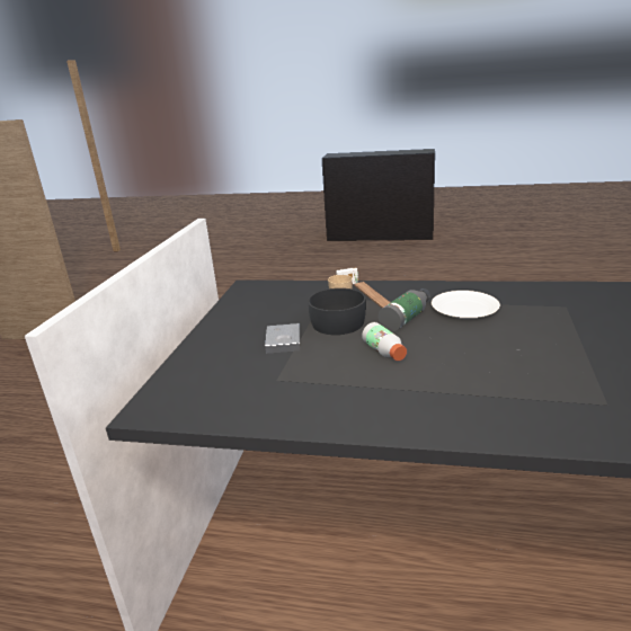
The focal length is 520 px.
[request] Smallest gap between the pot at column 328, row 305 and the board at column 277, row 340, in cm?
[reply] 2.7 centimetres
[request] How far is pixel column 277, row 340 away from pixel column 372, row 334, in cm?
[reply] 19.9 centimetres
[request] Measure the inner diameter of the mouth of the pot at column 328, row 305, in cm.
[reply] 11.9 centimetres
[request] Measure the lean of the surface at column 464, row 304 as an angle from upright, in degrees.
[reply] 88 degrees
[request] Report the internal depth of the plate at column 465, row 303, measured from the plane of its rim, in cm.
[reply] 1.5 centimetres
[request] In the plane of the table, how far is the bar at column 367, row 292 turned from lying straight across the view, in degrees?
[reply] 70 degrees
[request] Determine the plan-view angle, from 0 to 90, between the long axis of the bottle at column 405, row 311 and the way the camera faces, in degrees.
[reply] 41 degrees
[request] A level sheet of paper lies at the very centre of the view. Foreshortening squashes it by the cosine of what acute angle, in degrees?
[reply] 65 degrees
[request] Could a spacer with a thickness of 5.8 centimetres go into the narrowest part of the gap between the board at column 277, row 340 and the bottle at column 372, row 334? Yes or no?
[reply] yes
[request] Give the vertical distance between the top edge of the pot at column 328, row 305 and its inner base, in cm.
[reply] 5.6 centimetres
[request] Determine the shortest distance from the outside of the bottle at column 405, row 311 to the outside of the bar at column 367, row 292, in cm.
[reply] 2.2 centimetres
